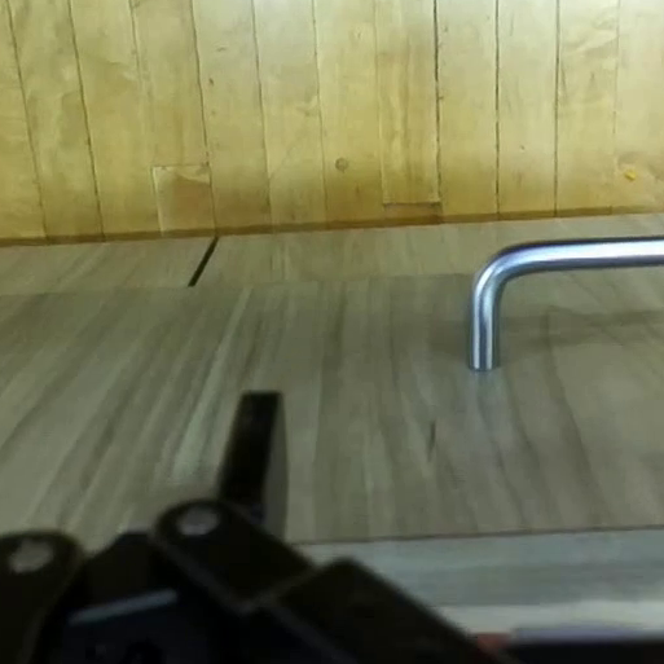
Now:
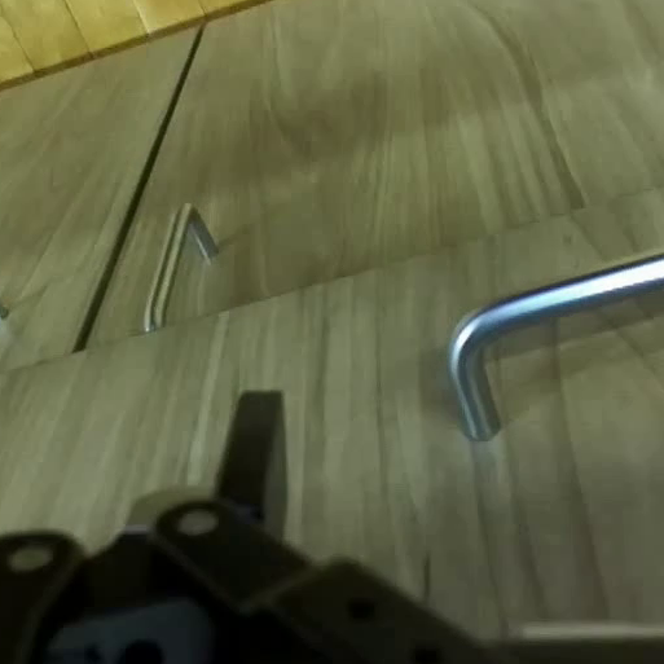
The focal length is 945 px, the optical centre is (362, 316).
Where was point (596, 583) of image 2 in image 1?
out of view
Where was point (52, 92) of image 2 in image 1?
[68, 259]
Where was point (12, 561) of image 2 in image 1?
on the gripper
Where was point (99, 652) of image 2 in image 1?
on the gripper
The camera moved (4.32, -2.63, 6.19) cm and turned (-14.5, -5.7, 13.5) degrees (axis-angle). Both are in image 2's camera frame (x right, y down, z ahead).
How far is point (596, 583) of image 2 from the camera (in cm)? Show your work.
Match in image 1: out of view, so can't triangulate
Depth by eye ~ 19.7 cm
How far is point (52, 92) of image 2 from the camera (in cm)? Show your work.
Match in image 1: (68, 259)
Lens distortion: small
Corrected for the turn = (68, 259) rotated by (14.5, 5.7, -13.5) degrees = (125, 79)
Shift in x = 125 - 52 = 73 px
Pixels from centre = 125 - 362 = -237 px
Depth = (focal length * move right - pixels from centre * move ahead) / shift = (945 * 4.32 - (-237) * 6.19) / 73 = (4082.4 - (-1467.03)) / 73 = 5549.43 / 73 = 76.0 cm
